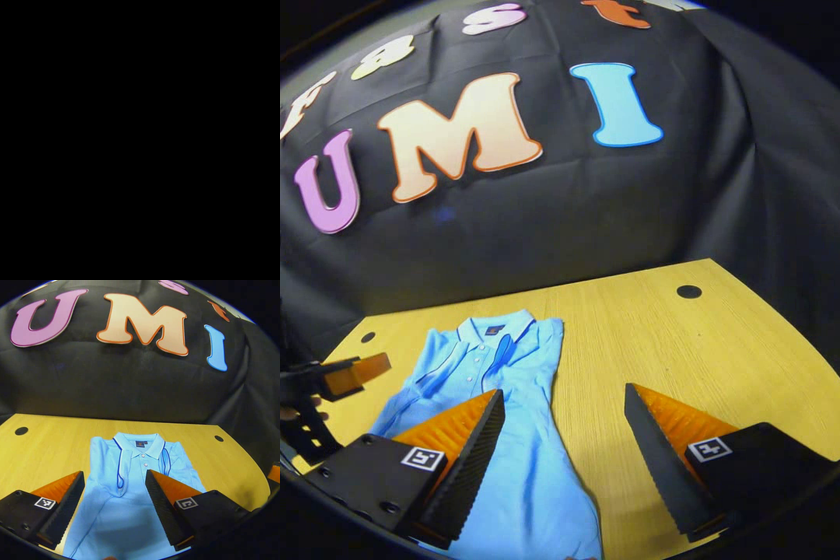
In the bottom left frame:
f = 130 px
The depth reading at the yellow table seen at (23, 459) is 18.8 cm.
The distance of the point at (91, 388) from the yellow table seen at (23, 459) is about 32.8 cm.
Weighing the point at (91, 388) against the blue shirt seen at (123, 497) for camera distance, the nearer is the blue shirt seen at (123, 497).
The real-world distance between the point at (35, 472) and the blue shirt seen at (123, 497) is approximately 20.1 cm.
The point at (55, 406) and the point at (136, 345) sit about 37.8 cm from each other.
